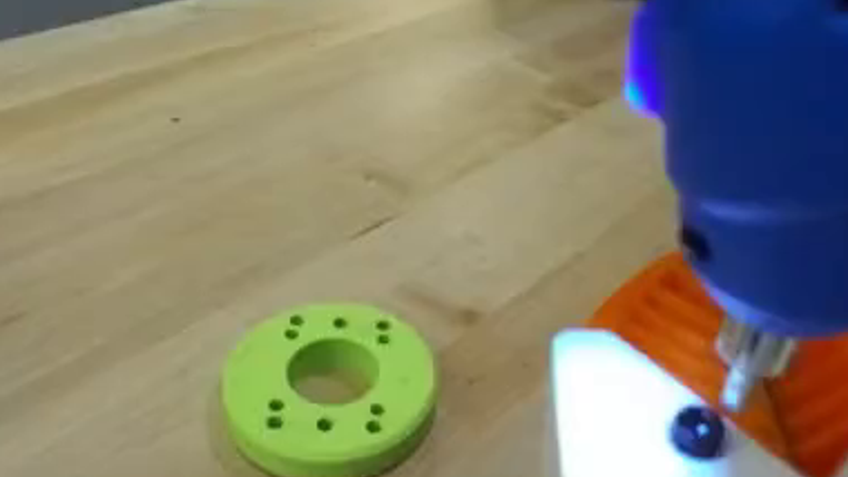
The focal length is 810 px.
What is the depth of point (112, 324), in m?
0.372
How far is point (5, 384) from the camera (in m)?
0.338
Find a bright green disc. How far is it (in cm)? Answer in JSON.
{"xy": [315, 442], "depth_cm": 31.4}
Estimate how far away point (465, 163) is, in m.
0.520
